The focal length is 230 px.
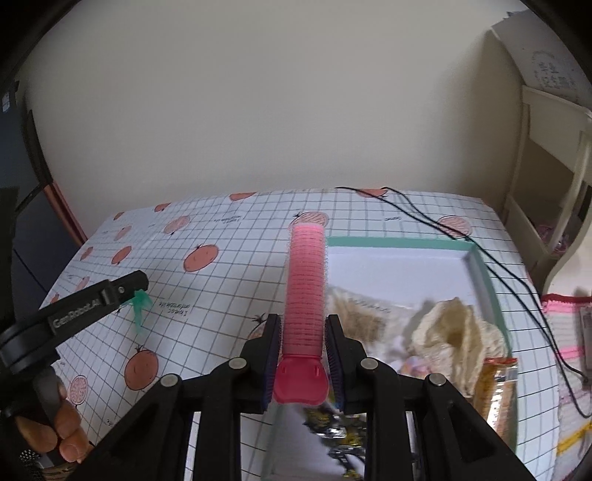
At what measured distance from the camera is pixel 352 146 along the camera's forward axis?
421 millimetres

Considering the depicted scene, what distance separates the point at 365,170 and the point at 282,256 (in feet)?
0.901

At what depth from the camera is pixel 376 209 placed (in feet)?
1.273

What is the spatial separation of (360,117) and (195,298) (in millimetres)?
441

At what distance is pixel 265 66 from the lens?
33.0cm

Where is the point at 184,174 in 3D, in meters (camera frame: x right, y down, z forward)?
(-0.331, -0.248, 0.554)

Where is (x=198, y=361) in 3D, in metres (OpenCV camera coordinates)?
(-0.123, 0.121, 0.236)

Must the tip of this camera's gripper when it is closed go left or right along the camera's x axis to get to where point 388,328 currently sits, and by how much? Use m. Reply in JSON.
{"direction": "right", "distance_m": 0.071}

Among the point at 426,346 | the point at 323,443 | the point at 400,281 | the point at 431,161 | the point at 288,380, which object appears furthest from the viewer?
the point at 431,161

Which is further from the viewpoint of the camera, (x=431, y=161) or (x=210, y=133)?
(x=210, y=133)

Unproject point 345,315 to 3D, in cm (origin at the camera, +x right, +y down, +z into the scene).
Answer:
(3.8, 4.5, 18.3)

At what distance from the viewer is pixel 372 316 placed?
0.585 feet

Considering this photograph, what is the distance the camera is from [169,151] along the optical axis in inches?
20.16

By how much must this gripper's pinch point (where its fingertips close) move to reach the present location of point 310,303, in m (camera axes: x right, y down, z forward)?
(0.004, -0.013, -0.008)

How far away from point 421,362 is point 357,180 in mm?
401

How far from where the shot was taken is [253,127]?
435 mm

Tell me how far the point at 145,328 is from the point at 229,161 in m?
0.421

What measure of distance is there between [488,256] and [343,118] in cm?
36.6

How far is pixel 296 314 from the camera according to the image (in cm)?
11.8

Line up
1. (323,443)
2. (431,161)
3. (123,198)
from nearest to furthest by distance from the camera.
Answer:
(323,443), (431,161), (123,198)

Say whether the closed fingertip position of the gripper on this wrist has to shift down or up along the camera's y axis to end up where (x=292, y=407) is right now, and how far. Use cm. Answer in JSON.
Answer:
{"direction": "down", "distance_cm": 10.4}

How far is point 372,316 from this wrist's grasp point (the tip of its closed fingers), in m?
0.077

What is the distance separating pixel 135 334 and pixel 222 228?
25.9 centimetres

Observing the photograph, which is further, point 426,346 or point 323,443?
point 426,346

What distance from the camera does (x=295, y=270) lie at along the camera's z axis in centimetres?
13.0

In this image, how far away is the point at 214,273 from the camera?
1.116 feet

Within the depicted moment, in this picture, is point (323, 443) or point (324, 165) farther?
point (324, 165)
